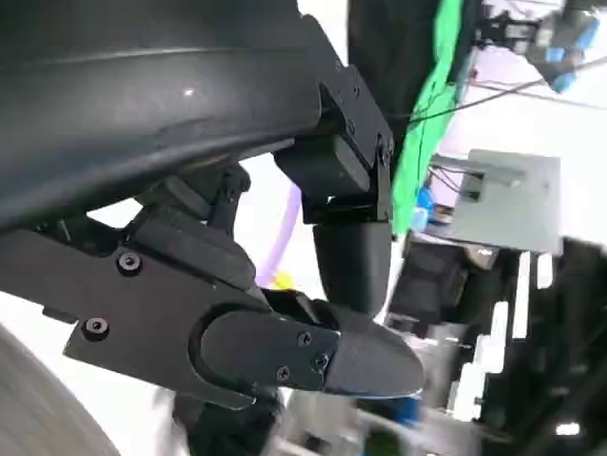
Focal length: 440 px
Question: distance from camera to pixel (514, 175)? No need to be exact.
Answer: 1.6 m

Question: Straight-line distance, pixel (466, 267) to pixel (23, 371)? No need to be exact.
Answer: 2.2 m

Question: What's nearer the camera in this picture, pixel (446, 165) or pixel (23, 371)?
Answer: pixel (23, 371)

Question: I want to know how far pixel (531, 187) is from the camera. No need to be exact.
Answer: 1.5 m

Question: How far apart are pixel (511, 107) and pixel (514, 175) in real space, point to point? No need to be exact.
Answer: 0.7 m

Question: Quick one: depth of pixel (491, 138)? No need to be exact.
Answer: 2.3 m

